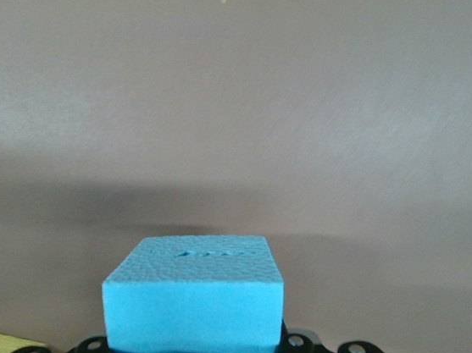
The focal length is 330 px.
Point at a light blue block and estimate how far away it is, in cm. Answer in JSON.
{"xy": [185, 294], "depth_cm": 10.4}
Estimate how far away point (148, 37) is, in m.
0.234
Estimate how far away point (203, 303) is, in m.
0.105
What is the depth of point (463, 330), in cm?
22.5
